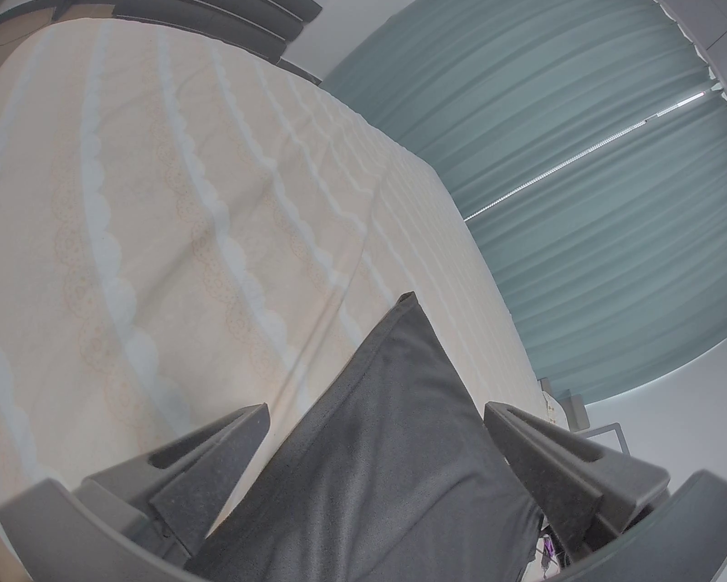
1. Work out how far the surface at (402,99) is from the camera's viewpoint. No need to be exact.
144 centimetres
2. Work out how far the surface at (506,440) is from the camera's viewpoint. No need to be exact.
7 centimetres
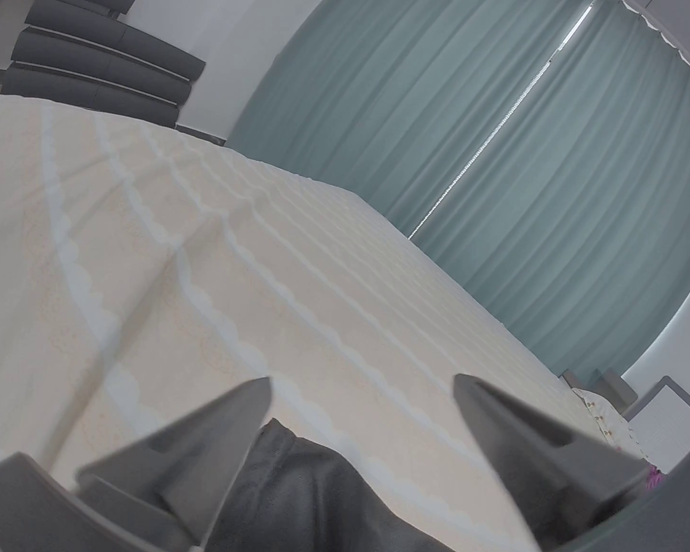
3. Work out how far the surface at (436,120) is from the camera's viewpoint. No need to be exact.
121 centimetres
4. Work out how far the surface at (442,183) is from the camera's viewpoint. No need to be exact.
127 centimetres
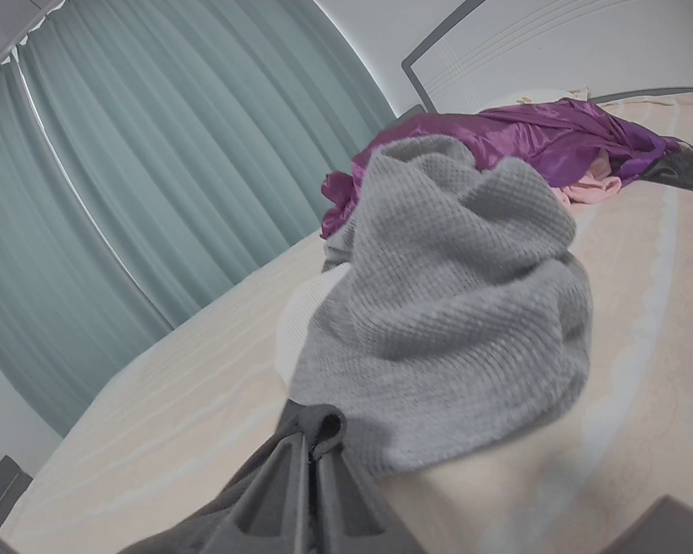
5. Work out how far the surface at (306,372) is from the camera's viewpoint. No need to be exact.
14 centimetres
6. Work out how far the surface at (119,231) is from the camera's viewpoint. No need to be exact.
103 centimetres
